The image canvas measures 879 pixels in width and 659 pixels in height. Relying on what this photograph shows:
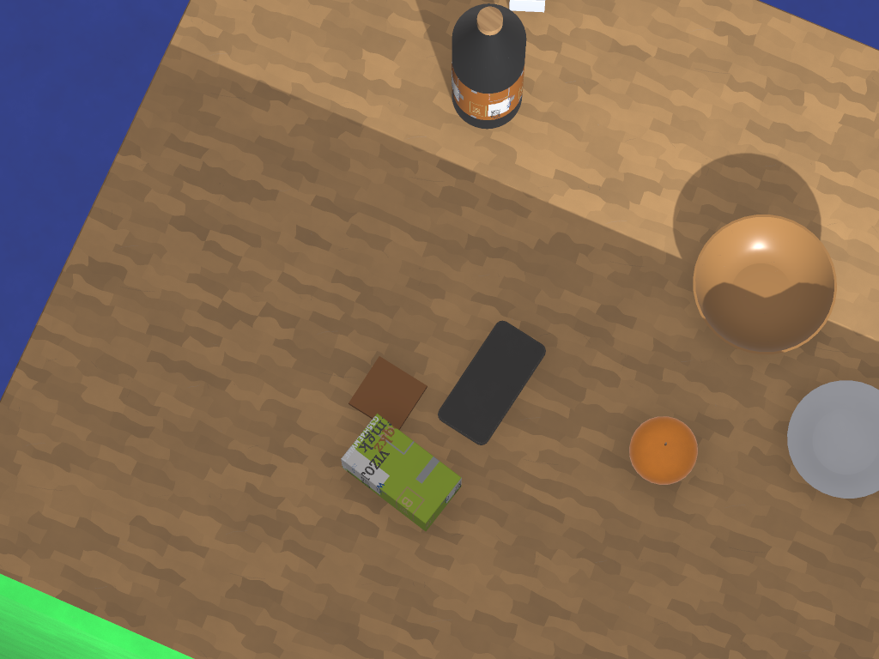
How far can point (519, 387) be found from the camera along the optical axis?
13.407 ft

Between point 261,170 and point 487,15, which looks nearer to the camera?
point 487,15

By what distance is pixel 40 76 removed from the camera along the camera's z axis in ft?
16.318

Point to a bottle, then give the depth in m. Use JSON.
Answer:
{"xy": [487, 65], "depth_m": 3.926}

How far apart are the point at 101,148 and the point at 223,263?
34.37 inches

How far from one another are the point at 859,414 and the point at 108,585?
935mm

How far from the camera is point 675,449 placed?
400.2cm

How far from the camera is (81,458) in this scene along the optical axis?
13.377 ft

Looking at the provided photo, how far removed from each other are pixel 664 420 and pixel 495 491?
0.739ft

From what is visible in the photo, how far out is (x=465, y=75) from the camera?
3972 millimetres

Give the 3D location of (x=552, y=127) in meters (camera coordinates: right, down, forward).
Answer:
(0.140, -0.251, 4.166)

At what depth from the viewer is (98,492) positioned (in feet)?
13.348

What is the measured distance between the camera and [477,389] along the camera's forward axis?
13.405ft

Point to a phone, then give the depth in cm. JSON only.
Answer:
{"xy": [492, 383], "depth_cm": 408.8}

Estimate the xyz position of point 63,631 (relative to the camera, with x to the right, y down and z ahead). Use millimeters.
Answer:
(-408, 329, 3639)

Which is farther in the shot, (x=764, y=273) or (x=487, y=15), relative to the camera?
(x=764, y=273)

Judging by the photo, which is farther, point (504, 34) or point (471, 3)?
point (471, 3)

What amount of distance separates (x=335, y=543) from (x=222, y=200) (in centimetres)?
45.2

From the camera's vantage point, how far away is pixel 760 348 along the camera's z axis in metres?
4.068
